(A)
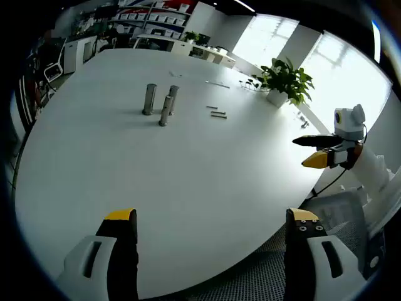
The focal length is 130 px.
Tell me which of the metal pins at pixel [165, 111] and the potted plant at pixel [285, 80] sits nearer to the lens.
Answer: The metal pins are closer.
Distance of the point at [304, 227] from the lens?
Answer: It's about 6.5 centimetres away.
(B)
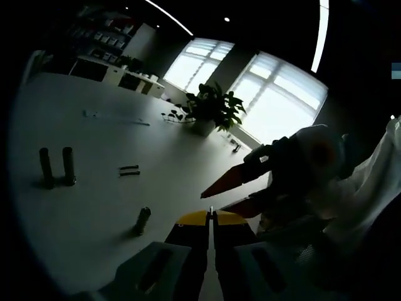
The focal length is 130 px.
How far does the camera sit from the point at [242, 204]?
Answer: About 12.5 centimetres.
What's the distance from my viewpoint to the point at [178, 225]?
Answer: That's 8.3 centimetres.
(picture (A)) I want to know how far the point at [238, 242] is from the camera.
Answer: It's roughly 16.1 centimetres from the lens.
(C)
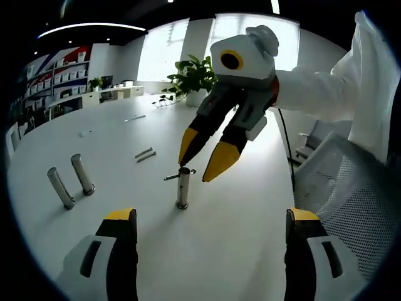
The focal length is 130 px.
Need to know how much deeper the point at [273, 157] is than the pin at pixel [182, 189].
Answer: Roughly 20.9 centimetres farther from the camera.
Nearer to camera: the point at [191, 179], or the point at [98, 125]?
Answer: Looks like the point at [191, 179].
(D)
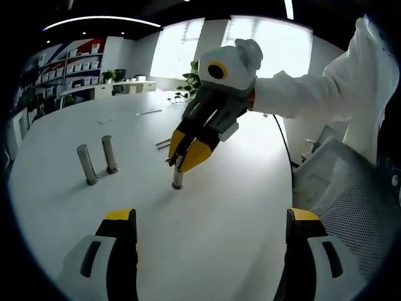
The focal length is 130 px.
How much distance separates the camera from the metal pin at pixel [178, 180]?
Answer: I'd say 19.5 centimetres.
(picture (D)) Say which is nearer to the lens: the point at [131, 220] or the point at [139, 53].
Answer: the point at [131, 220]
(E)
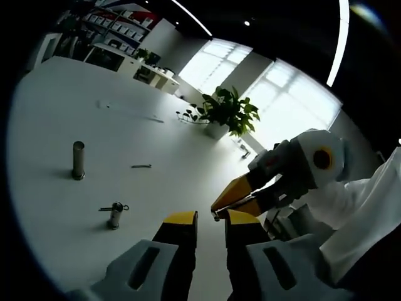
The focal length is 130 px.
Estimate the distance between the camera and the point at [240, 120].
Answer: About 80.8 centimetres from the camera.
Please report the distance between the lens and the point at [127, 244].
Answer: Somewhere near 12.6 centimetres.
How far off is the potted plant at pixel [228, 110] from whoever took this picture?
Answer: Around 78.8 centimetres.
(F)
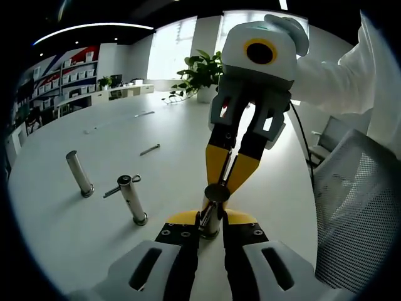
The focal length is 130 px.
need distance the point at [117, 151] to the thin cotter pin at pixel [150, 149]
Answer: Somewhere around 7.6 centimetres.
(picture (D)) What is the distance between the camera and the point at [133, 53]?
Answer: It's 345.2 centimetres away.
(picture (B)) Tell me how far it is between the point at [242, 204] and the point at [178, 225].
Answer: It's about 7.0 centimetres.
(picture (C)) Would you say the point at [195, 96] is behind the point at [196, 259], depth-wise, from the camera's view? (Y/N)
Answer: Y
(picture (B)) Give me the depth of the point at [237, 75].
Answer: 246.7 centimetres from the camera.
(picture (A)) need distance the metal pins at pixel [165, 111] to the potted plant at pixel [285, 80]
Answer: 83.5 centimetres
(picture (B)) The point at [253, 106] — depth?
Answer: Estimated at 240.1 centimetres.
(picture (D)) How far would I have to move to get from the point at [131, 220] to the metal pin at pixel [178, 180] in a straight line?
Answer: Around 11.8 centimetres, point to point.
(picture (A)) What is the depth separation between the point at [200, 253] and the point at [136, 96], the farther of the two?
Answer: 17.0 centimetres farther.
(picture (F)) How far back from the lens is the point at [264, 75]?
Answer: The point at [264, 75] sits about 10.3 centimetres away.
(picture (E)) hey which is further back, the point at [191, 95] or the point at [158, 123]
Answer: The point at [191, 95] is further away.
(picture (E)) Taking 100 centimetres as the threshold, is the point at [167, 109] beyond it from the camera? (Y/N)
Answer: N
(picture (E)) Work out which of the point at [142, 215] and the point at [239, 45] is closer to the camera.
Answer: The point at [142, 215], I think.
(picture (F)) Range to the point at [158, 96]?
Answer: Maybe 89.3 centimetres.
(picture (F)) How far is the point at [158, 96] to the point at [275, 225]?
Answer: roughly 103.3 centimetres
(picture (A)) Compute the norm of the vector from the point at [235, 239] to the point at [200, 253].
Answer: Approximately 5.8 centimetres.
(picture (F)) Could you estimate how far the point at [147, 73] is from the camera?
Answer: Somewhere near 331.8 centimetres.
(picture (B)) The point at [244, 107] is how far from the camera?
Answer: It's roughly 249.3 centimetres from the lens.
